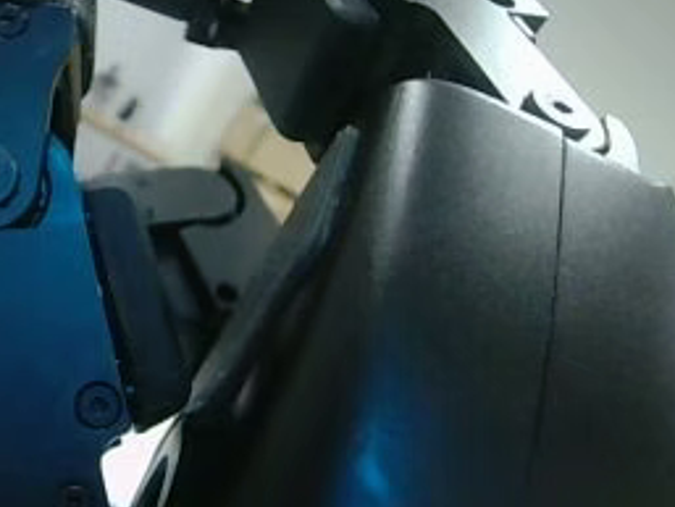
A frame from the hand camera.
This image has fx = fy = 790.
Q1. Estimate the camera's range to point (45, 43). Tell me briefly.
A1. Roughly 3 in.

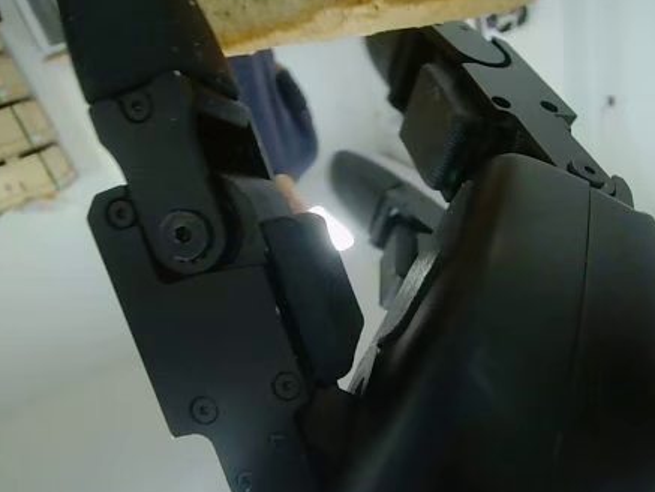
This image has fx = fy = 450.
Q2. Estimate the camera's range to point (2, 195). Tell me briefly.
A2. Roughly 107 in.

